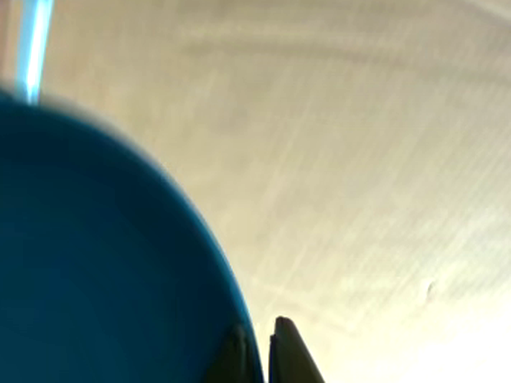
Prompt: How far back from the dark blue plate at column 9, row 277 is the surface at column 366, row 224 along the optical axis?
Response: 0.253m

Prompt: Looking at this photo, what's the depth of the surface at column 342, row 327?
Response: 0.443m

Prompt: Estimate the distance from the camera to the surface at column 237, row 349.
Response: 0.083m

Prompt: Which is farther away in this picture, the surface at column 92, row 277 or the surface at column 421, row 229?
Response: the surface at column 421, row 229

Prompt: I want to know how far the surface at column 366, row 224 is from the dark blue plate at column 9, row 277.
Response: 0.301m

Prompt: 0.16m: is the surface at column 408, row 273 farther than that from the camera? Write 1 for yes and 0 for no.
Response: 1

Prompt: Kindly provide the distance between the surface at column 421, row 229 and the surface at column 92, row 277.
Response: 0.304m

